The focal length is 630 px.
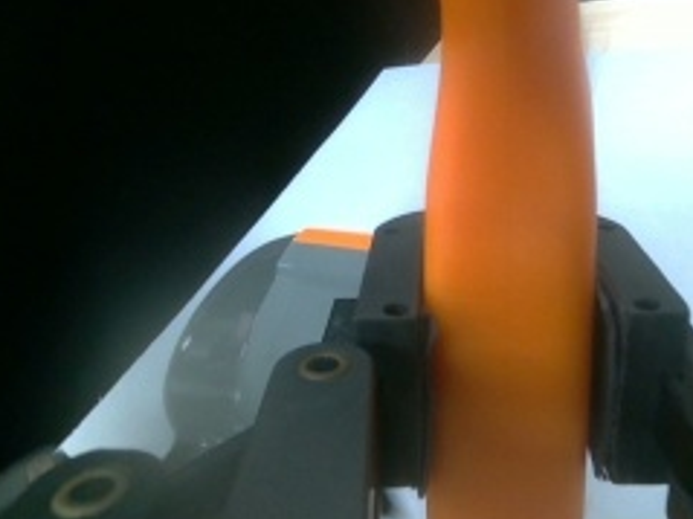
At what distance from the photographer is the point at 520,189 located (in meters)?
0.077

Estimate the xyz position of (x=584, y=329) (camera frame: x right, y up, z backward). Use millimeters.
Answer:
(31, -9, -79)

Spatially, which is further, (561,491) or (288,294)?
(288,294)

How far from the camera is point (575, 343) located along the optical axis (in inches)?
3.12

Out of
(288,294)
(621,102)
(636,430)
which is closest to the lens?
(636,430)

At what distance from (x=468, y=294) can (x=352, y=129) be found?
429mm

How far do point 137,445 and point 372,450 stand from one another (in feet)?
1.147

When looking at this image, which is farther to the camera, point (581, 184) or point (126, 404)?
point (126, 404)

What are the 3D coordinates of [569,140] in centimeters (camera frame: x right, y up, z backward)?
(2.8, 1.5, -7.7)

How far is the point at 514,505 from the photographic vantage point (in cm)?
8.3

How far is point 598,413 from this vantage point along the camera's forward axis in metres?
0.079

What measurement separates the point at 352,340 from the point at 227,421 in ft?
0.841

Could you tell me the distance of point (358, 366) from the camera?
7.1cm

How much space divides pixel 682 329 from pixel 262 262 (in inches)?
13.85

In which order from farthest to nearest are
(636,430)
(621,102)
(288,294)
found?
1. (288,294)
2. (621,102)
3. (636,430)

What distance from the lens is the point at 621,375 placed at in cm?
7.3

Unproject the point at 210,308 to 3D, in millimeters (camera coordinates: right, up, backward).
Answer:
(-77, -28, -384)

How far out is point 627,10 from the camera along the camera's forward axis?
422 mm

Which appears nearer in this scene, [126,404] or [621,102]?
[621,102]

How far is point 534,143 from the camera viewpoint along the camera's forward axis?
3.00 inches

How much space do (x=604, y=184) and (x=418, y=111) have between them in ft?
0.610

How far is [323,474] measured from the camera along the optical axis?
0.184 feet

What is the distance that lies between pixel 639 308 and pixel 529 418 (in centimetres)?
2.1
